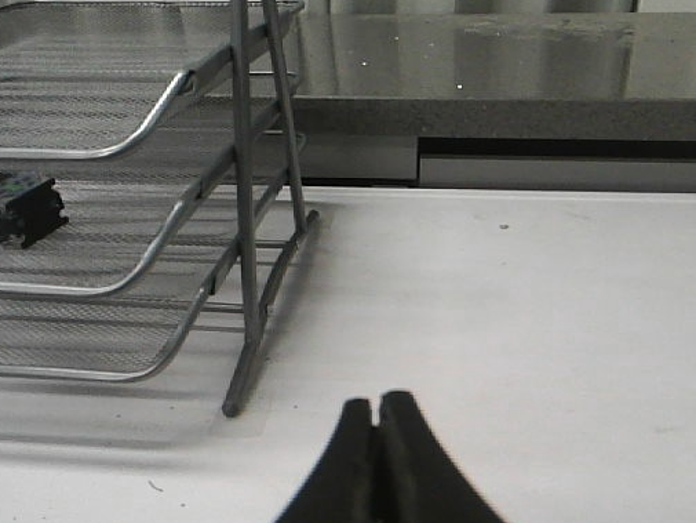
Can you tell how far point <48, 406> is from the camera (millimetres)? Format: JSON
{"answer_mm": 407}
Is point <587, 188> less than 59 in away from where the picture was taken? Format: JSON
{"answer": true}
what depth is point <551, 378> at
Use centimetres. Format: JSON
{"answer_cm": 41.2}
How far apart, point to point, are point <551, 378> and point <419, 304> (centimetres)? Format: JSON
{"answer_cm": 11.8}
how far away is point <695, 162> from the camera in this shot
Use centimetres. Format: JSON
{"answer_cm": 64.0}
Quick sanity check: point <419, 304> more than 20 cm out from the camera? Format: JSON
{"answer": true}
